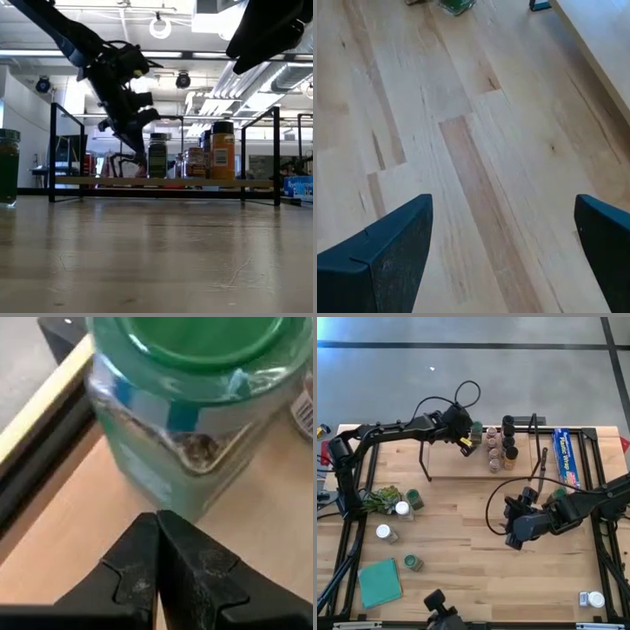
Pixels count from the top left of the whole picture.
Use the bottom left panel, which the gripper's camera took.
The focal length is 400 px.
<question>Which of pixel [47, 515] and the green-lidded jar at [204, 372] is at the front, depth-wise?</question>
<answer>The green-lidded jar at [204, 372] is closer to the camera.</answer>
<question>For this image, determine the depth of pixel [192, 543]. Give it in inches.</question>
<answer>Approximately 3.3 inches.</answer>
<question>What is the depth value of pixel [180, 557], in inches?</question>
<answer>The camera is 3.1 inches from pixel [180, 557].</answer>
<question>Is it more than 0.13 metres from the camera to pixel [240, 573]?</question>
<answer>Nope</answer>
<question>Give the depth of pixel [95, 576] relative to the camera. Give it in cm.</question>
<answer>Around 6.7 centimetres.</answer>
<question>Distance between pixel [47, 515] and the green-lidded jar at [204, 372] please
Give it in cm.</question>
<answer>It comes to 11.0 centimetres.</answer>
